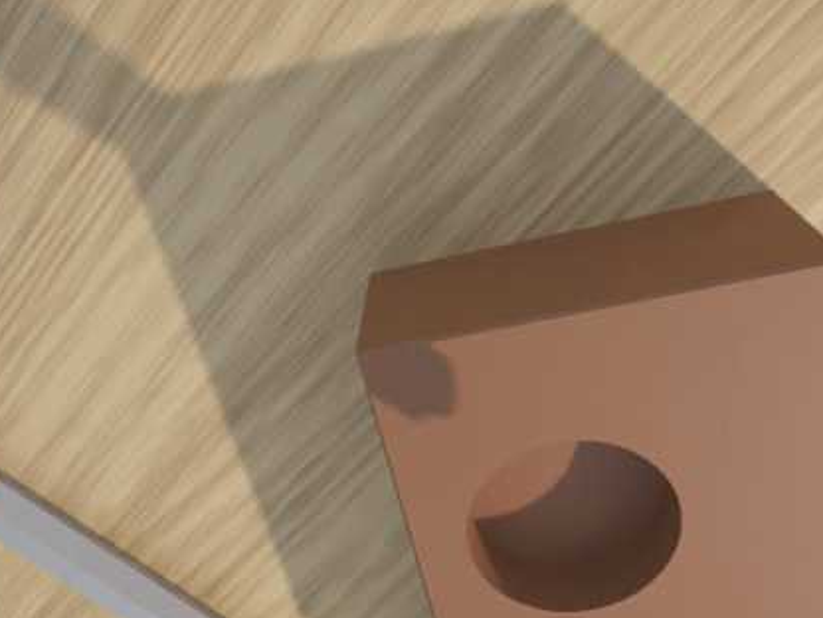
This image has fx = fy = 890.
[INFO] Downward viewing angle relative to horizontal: 66°
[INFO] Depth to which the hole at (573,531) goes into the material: 1.2 centimeters
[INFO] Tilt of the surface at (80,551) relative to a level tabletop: 60°
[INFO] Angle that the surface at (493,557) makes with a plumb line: 0°
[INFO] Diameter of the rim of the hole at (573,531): 3.2 centimeters
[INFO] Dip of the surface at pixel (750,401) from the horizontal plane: 0°
